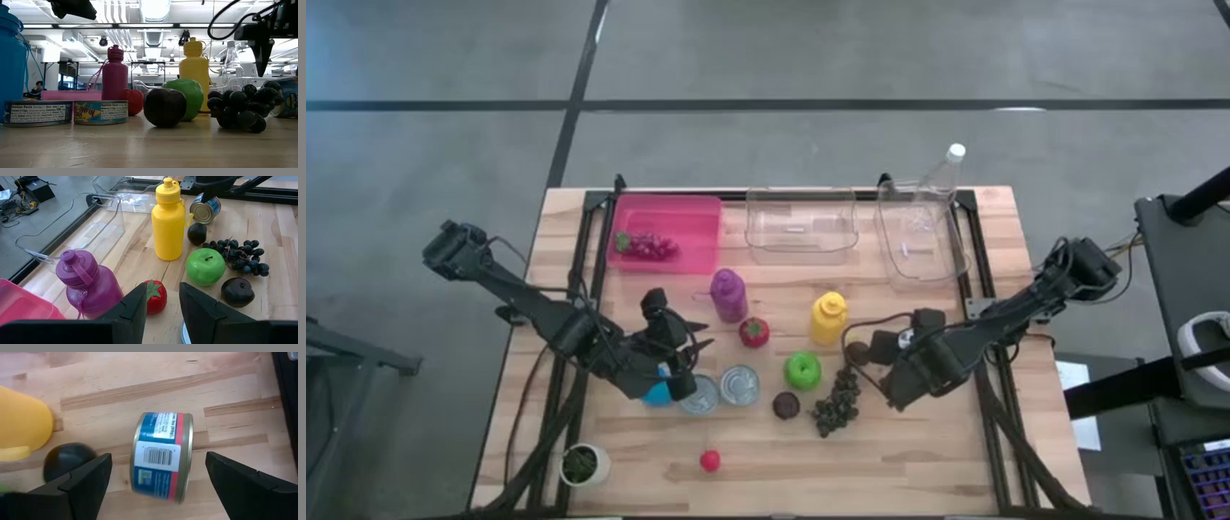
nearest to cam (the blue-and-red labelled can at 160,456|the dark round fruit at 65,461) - The blue-and-red labelled can
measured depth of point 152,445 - 0.114 m
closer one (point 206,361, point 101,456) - Point 101,456
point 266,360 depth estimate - 0.188 m
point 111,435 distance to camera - 0.198 m
